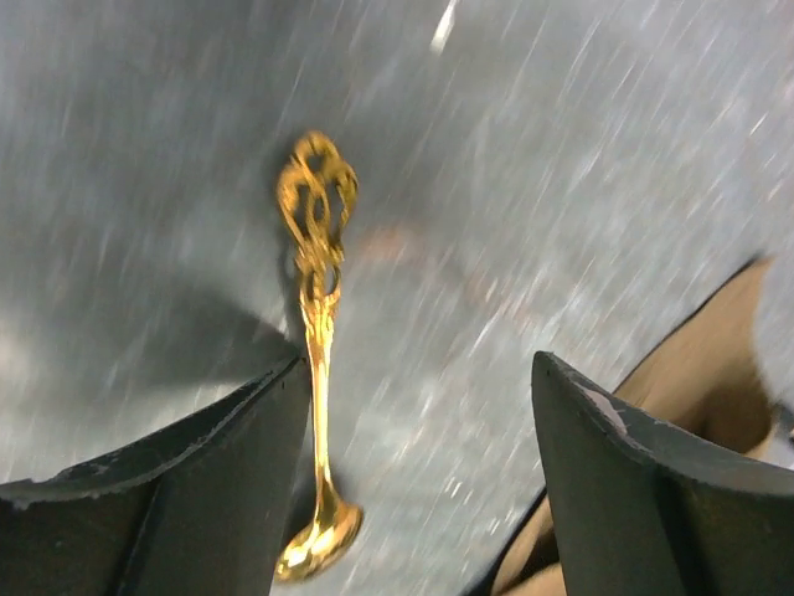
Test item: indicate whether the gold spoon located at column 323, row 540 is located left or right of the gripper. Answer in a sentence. To reach the gold spoon located at column 323, row 540, the hand has to go left.
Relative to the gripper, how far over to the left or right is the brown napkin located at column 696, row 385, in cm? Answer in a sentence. The left/right displacement of the brown napkin located at column 696, row 385 relative to the tool tip is 17.8 centimeters right.
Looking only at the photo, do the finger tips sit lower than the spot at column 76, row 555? No.
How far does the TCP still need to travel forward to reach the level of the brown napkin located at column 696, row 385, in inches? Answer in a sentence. The forward distance from the fingertips along the tool axis to the brown napkin located at column 696, row 385 is 3.7 inches.
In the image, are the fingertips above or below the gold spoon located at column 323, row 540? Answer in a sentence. The fingertips appear above the gold spoon located at column 323, row 540 in the image.
